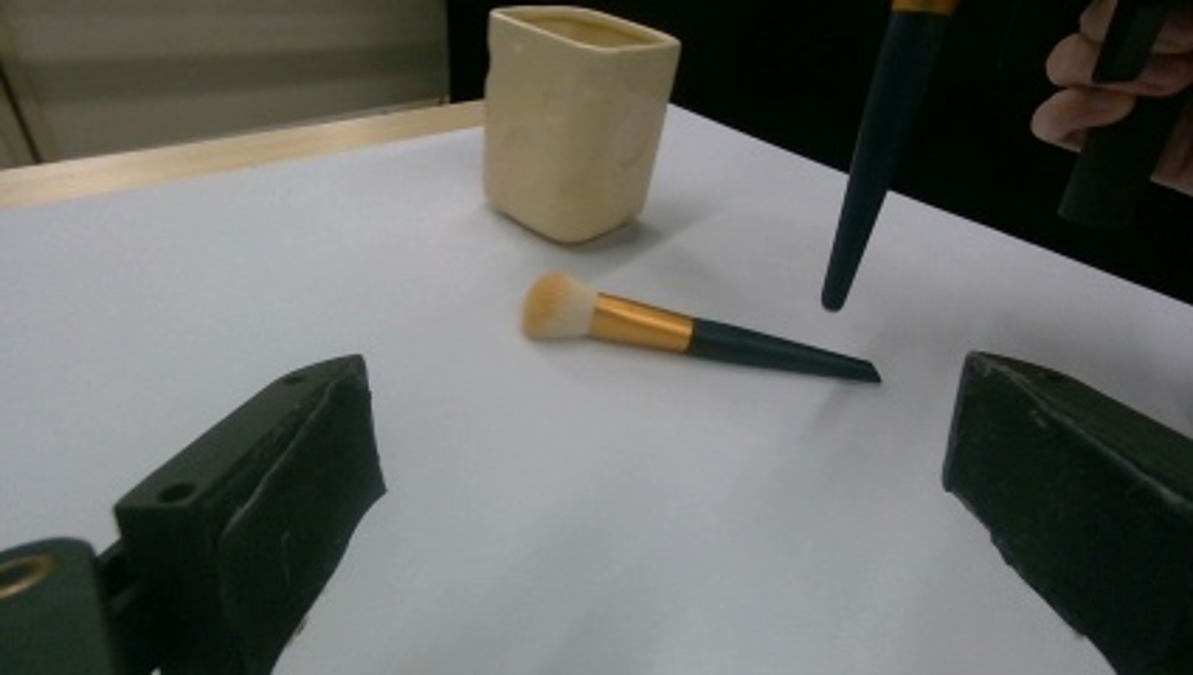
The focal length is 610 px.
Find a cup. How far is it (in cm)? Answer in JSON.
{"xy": [581, 66], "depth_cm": 28.7}
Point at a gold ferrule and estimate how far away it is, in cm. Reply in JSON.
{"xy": [631, 322], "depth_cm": 27.8}
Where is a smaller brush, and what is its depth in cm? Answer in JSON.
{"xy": [569, 310], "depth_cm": 27.2}
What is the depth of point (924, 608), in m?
0.201
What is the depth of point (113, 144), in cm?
123.8
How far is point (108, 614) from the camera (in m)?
0.051
